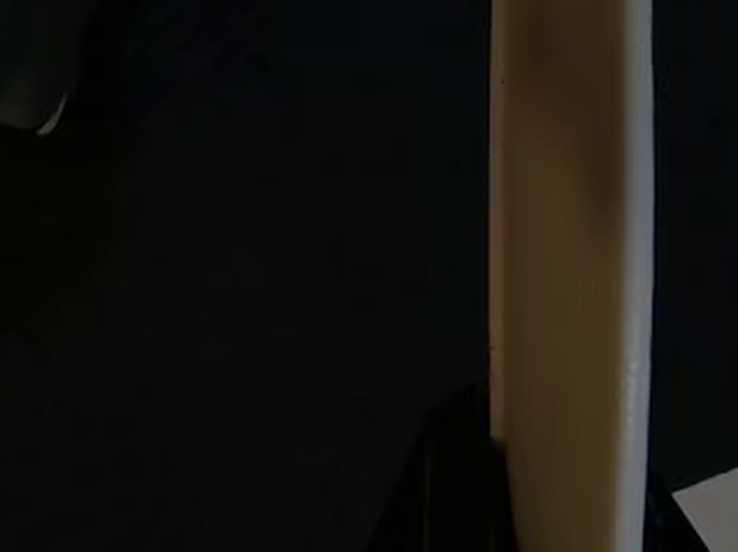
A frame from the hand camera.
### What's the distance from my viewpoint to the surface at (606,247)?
About 6.4cm.

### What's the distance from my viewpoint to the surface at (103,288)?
About 60.3cm.

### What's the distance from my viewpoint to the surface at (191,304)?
About 61.1cm.

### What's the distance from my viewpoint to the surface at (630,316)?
About 6.2cm.

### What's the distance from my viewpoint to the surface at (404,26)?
About 56.7cm.

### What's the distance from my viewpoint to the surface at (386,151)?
About 59.1cm.

